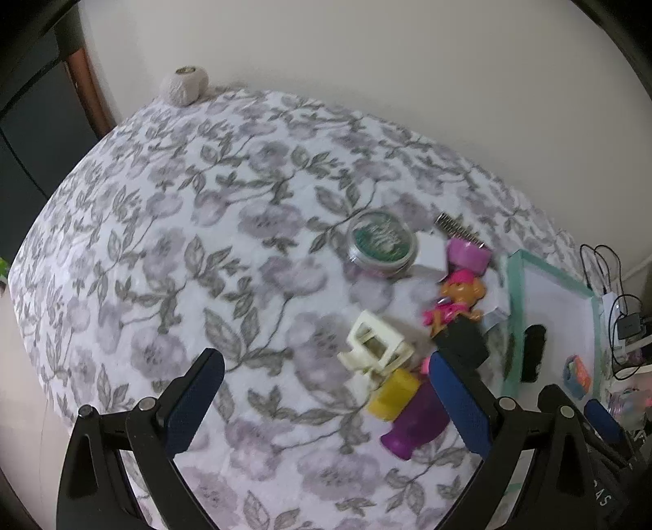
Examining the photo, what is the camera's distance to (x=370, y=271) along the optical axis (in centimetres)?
23.8

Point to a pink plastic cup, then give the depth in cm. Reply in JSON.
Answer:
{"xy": [469, 253], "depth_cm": 22.9}

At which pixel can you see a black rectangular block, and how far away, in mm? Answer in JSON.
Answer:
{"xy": [465, 345], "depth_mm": 181}

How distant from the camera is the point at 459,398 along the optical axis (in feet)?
0.253

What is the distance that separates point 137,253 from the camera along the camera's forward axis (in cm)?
24.7

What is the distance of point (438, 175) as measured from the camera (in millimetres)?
328

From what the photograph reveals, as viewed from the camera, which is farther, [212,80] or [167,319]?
[212,80]

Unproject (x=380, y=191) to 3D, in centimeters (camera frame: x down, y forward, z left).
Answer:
(-11.2, 29.7, -7.0)

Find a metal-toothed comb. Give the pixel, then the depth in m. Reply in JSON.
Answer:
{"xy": [457, 230], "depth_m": 0.269}

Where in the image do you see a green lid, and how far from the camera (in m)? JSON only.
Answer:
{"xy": [383, 243], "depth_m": 0.236}

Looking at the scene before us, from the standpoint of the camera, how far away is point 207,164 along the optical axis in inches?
12.25

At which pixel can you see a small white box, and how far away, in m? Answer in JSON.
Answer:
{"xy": [432, 253], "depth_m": 0.240}

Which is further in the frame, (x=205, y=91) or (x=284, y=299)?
(x=205, y=91)

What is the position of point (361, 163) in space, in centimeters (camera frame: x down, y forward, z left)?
(-16.5, 32.3, -5.2)

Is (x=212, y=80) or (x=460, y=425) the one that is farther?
(x=212, y=80)

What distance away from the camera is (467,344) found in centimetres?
18.1

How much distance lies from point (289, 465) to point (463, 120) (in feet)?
1.816

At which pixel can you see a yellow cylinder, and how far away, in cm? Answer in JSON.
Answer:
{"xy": [397, 394], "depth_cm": 17.0}

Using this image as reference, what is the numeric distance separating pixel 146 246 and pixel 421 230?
33.8 cm

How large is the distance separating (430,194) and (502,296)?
6.91 inches

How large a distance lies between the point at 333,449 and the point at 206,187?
13.29 inches

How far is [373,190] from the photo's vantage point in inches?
11.74

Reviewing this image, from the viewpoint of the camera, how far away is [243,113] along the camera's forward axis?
372 millimetres
